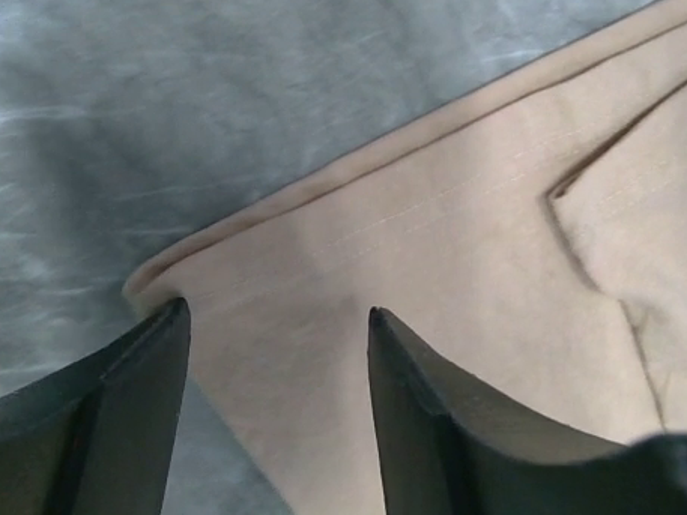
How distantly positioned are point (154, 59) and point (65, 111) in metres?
0.022

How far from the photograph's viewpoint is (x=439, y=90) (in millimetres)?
148

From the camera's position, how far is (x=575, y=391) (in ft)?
0.725

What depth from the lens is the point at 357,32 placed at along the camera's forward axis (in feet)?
0.441

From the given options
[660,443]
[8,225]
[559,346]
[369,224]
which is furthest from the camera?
[559,346]

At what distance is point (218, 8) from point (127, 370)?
0.077 metres

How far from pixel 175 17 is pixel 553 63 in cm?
9.7

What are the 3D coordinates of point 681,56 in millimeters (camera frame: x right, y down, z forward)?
(94, -56, 168)

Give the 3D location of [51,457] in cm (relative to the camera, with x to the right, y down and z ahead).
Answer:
(-3.4, 2.3, 6.6)

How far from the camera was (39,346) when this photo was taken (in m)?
0.141

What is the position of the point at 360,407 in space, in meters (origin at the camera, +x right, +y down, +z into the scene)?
(0.005, 0.048, 0.188)

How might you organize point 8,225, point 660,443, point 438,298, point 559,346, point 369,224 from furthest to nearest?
point 559,346
point 438,298
point 369,224
point 8,225
point 660,443

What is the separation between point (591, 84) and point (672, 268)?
0.082 metres

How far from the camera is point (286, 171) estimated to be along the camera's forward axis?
0.144 m

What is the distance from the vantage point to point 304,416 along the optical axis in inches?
7.15

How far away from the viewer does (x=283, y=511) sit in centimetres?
19.8

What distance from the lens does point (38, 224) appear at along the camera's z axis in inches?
5.04

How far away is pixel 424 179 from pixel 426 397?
0.266 ft

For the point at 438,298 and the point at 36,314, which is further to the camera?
the point at 438,298

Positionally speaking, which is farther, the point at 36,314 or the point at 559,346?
the point at 559,346

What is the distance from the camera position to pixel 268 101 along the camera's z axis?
0.440ft

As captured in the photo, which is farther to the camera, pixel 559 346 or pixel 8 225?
pixel 559 346

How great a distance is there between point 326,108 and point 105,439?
0.293 feet
